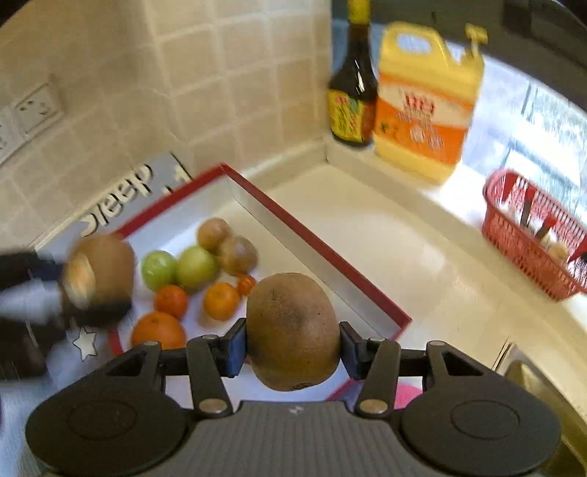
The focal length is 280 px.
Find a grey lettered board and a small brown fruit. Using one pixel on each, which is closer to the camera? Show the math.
Grey lettered board: at (151, 181), depth ≈ 41.7 cm
Small brown fruit: at (239, 257), depth ≈ 29.7 cm
Depths: 29.7 < 41.7
Closer: small brown fruit
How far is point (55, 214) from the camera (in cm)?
39.2
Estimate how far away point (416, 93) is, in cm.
28.5
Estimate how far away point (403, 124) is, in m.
0.333
